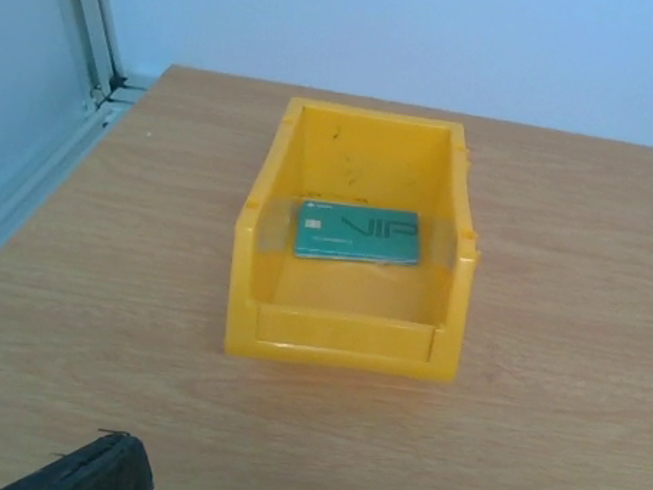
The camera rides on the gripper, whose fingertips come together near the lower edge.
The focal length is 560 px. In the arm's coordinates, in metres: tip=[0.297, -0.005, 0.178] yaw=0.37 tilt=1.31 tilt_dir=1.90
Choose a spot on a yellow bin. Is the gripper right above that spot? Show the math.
Yellow bin: at (337, 162)
Going straight down, the gripper lands: below the picture
Error right in the picture ≈ -0.037 m
Error up in the picture ≈ 0.302 m
Picture right, in the arm's axes = (cos(yaw), sin(yaw)) = (cos(0.37), sin(0.37)) = (0.932, 0.362)
Picture up, in the arm's axes = (-sin(yaw), cos(yaw)) = (-0.362, 0.932)
Move = error right × picture right + error up × picture up = -0.037 × (0.932, 0.362) + 0.302 × (-0.362, 0.932) = (-0.144, 0.268) m
Target = tip + move = (0.297, -0.005) + (-0.144, 0.268) = (0.153, 0.263) m
Distance to move = √((-0.144)² + 0.268²) = 0.304 m
Lined up (within 0.02 m)? 0.304 ≥ 0.02, so no
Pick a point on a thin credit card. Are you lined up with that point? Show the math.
Thin credit card: at (334, 229)
Going straight down, the gripper lands: below the picture
Error right in the picture ≈ -0.033 m
Error up in the picture ≈ 0.266 m
Picture right, in the arm's axes = (cos(yaw), sin(yaw)) = (cos(0.37), sin(0.37)) = (0.932, 0.362)
Picture up, in the arm's axes = (-sin(yaw), cos(yaw)) = (-0.362, 0.932)
Move = error right × picture right + error up × picture up = -0.033 × (0.932, 0.362) + 0.266 × (-0.362, 0.932) = (-0.127, 0.236) m
Target = tip + move = (0.297, -0.005) + (-0.127, 0.236) = (0.170, 0.231) m
Distance to move = √((-0.127)² + 0.236²) = 0.268 m
Lined up (within 0.02 m)? 0.268 ≥ 0.02, so no
